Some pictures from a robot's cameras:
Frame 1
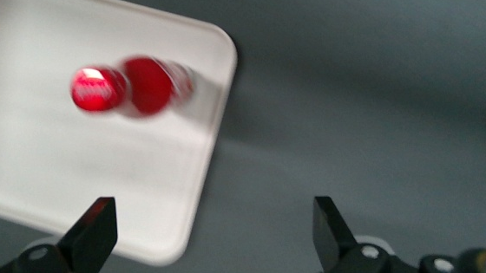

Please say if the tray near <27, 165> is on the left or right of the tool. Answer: left
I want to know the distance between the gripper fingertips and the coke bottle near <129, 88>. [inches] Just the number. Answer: 3.9
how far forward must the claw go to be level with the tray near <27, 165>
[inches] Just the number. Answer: 8.4
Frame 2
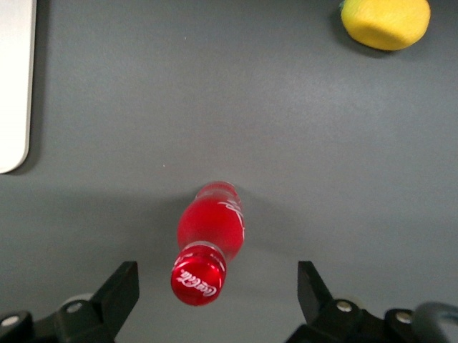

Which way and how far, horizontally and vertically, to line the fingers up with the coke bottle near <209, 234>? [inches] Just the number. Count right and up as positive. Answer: [-0.2, 0.5]
